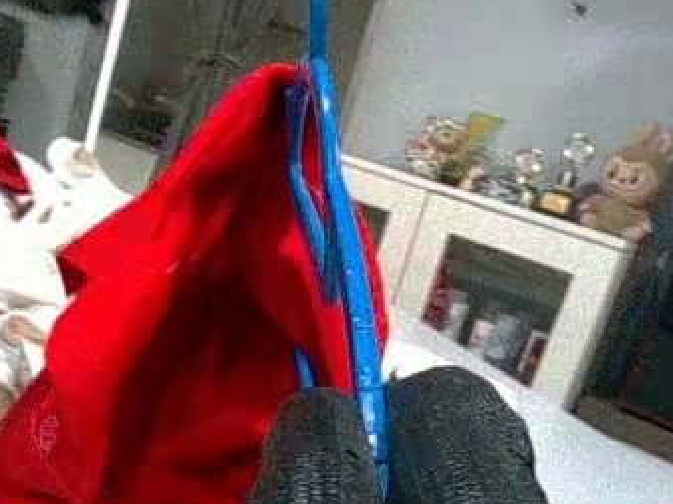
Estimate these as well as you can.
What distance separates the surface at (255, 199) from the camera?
20.8 centimeters
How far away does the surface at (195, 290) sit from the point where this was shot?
20.0 centimeters
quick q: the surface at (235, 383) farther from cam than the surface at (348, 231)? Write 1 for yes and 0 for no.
1
